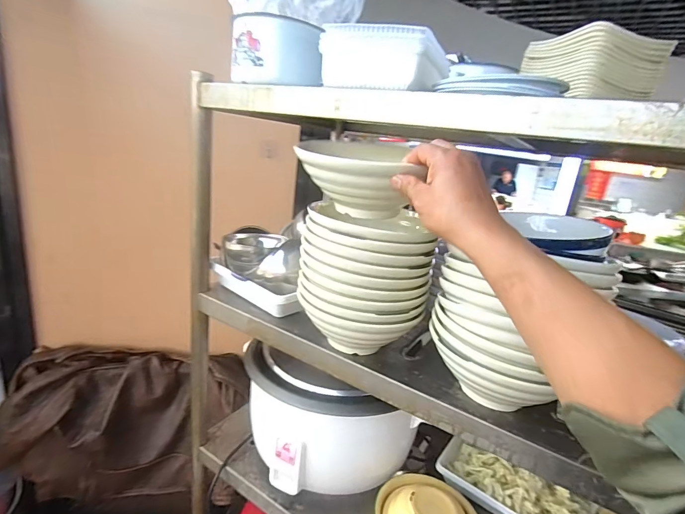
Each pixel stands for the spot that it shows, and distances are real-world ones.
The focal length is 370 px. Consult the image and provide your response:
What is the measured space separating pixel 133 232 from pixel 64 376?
0.521m

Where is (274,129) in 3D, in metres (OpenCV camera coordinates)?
(-0.198, -0.372, 1.077)

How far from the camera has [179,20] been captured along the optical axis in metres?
1.156

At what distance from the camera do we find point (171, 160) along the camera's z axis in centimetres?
138.3

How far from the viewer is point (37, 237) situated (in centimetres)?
111.2

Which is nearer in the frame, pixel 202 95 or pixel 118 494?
pixel 202 95

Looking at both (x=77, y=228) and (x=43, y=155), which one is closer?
(x=43, y=155)

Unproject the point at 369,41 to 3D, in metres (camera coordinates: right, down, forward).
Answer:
(0.036, -0.284, 0.485)

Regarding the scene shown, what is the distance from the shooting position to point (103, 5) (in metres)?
1.013

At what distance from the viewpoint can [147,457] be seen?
1183 millimetres

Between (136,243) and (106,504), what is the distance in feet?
2.997

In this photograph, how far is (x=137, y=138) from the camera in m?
1.263

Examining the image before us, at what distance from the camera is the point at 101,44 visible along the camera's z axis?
1063mm

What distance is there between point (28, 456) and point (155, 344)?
48.6cm

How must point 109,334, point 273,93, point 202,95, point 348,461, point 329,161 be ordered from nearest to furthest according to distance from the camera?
point 329,161, point 273,93, point 202,95, point 348,461, point 109,334

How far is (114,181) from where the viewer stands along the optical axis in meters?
1.255

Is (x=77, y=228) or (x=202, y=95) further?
(x=77, y=228)

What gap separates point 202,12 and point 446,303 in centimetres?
121.6

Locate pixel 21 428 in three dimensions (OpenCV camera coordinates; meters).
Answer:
(-0.946, 0.504, 1.087)

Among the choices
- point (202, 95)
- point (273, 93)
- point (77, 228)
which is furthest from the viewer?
point (77, 228)

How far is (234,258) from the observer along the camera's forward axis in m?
0.717

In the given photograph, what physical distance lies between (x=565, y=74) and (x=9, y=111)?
1.291m

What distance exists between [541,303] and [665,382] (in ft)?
0.294
